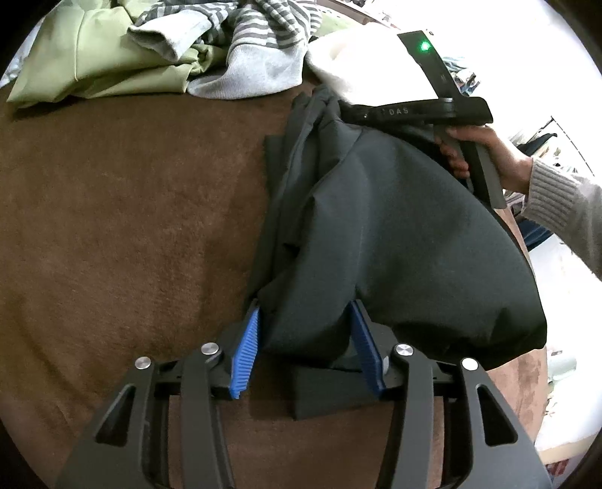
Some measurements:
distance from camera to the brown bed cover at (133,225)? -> 12.5 cm
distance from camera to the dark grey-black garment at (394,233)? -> 13.9 cm
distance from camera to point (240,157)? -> 18.7 cm
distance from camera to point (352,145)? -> 15.4 cm
